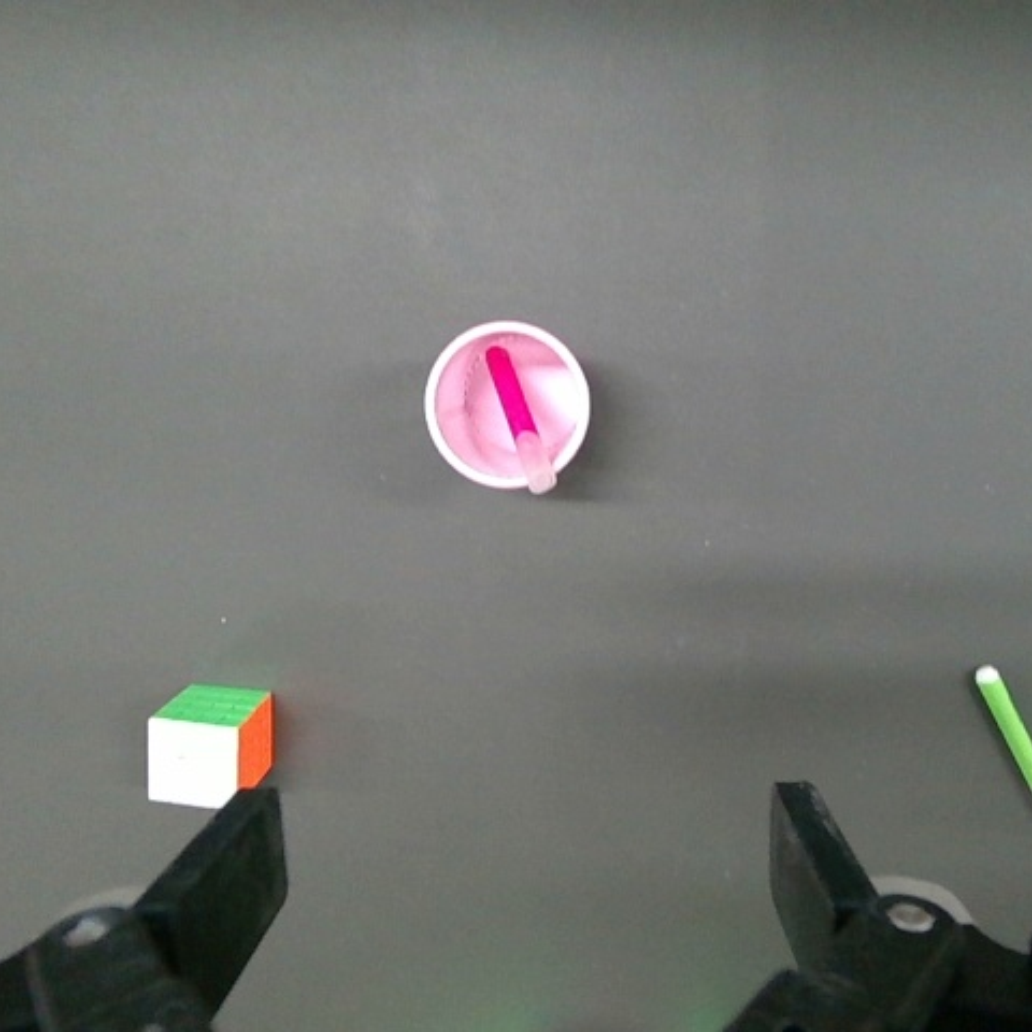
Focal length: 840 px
Suppose someone pokes the small coloured cube at 211,740 so it slides left in the picture; does it go toward the centre or away from the centre of the frame? Format: JSON
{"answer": "away from the centre"}

Panning a tight window horizontally from the pink cup toward the small coloured cube at 211,740: is that a pan to the right or left? Format: JSON
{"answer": "left"}

